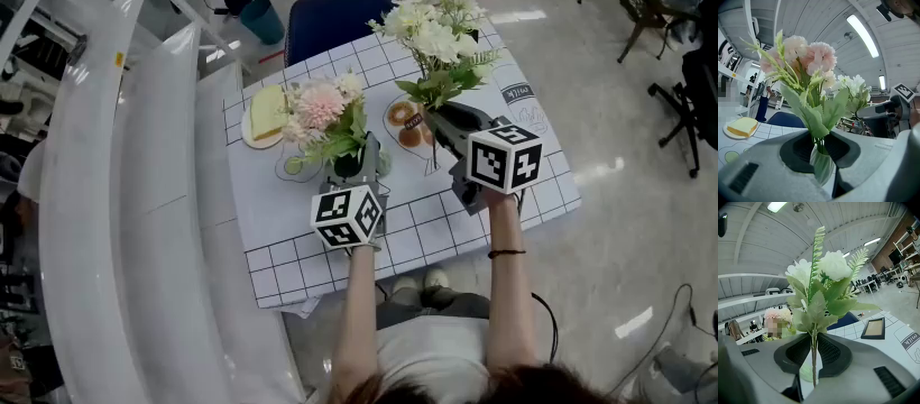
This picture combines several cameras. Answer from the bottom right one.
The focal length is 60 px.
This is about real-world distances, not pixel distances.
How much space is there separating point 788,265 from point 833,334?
2.722 m

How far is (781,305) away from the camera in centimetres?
145.2

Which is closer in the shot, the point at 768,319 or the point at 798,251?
the point at 768,319

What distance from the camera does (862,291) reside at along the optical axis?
4.418 m

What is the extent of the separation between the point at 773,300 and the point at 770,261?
1.587 metres

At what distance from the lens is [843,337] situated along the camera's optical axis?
330 millimetres

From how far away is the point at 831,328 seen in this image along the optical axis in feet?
1.919

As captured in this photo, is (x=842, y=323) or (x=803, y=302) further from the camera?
(x=842, y=323)

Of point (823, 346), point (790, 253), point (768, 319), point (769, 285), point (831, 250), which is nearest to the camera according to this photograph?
point (823, 346)

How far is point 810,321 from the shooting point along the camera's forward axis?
96 mm

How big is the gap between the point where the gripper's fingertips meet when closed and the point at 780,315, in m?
0.126

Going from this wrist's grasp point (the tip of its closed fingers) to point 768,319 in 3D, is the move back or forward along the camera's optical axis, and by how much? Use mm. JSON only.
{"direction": "forward", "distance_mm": 50}

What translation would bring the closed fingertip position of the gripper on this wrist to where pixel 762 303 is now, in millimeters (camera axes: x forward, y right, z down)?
(647, -940, -39)

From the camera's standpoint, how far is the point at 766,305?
92.3 centimetres

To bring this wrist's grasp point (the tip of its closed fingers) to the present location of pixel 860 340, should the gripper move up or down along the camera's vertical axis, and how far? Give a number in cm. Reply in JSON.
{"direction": "down", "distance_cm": 13.2}

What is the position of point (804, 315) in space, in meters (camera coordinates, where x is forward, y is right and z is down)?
(0.096, -0.023, 0.020)

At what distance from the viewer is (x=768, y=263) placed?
137.0 centimetres

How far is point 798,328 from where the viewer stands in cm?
9.4

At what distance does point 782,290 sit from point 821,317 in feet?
4.680

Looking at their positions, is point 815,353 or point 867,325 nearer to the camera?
point 815,353

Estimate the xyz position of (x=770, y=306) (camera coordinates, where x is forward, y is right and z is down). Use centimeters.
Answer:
(109.0, -109.0, 7.4)

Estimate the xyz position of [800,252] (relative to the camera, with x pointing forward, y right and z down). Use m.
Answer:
(1.721, -0.617, -1.832)

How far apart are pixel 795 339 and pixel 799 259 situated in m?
2.599

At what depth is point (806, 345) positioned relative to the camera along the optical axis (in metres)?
0.083

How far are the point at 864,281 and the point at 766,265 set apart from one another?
568.1 centimetres

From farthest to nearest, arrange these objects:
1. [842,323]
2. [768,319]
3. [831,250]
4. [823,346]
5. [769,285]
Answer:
[831,250]
[769,285]
[842,323]
[768,319]
[823,346]

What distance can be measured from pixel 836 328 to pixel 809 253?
234.2 centimetres
